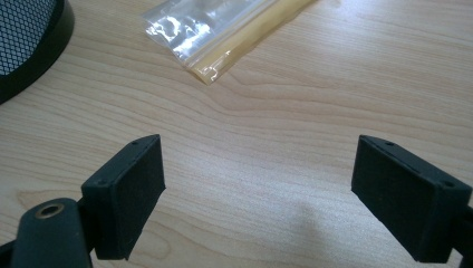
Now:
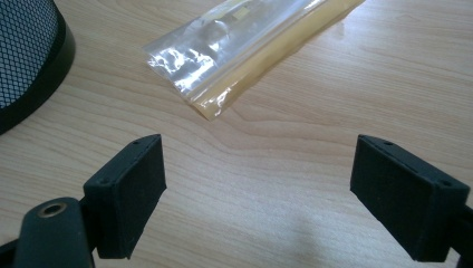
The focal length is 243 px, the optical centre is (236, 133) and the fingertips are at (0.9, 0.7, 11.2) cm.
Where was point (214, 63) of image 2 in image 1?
[211, 30]
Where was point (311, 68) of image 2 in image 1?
[307, 35]
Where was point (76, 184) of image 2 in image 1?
[81, 145]
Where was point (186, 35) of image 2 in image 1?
[184, 2]
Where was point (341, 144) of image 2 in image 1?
[335, 105]
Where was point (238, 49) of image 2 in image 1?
[234, 17]
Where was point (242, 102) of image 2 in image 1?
[239, 67]
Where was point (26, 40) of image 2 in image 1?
[24, 9]
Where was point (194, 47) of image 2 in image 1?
[191, 14]
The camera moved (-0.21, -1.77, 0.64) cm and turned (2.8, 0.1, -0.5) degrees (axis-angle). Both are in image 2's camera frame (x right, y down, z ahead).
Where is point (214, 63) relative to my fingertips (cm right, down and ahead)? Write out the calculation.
Same point in image 1: (211, 30)
Lens distortion: small
Without the rotation = (211, 30) rotated by (-2.8, -0.1, 0.5) degrees = (212, 44)
Shift in y = 44 - 63 = -19 px
Pixels from centre = 44 - 133 = -89 px
Depth = (focal length * move down - pixels from centre * move ahead) / shift = (243 * (-1.77) - (-89) * 0.64) / (-19) = (-430.11 - (-56.96)) / (-19) = -373.15 / (-19) = 19.6 cm
Right of the camera = (x - centre x) * depth / focal length = (214 - 236) * 19.6 / 243 = -1.8 cm
Down from the camera = (y - centre y) * depth / focal length = (63 - 133) * 19.6 / 243 = -5.6 cm
Offset = (right, down, depth) - fingertips = (-1.8, -5.6, 19.6) - (0.9, 0.7, 11.2) = (-2.7, -6.3, 8.4) cm
Between the fingers? no
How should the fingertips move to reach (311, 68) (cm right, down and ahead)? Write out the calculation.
Same point in image 1: (307, 35)
Lens distortion: small
Without the rotation = (307, 35) rotated by (-2.8, -0.1, 0.5) degrees = (306, 49)
Shift in y = 49 - 68 = -19 px
Pixels from centre = 49 - 133 = -84 px
Depth = (focal length * move down - pixels from centre * move ahead) / shift = (243 * (-1.77) - (-84) * 0.64) / (-19) = (-430.11 - (-53.76)) / (-19) = -376.35 / (-19) = 19.8 cm
Right of the camera = (x - centre x) * depth / focal length = (311 - 236) * 19.8 / 243 = 6.1 cm
Down from the camera = (y - centre y) * depth / focal length = (68 - 133) * 19.8 / 243 = -5.3 cm
Offset = (right, down, depth) - fingertips = (6.1, -5.3, 19.8) - (0.9, 0.7, 11.2) = (5.2, -6.0, 8.6) cm
Between the fingers? no
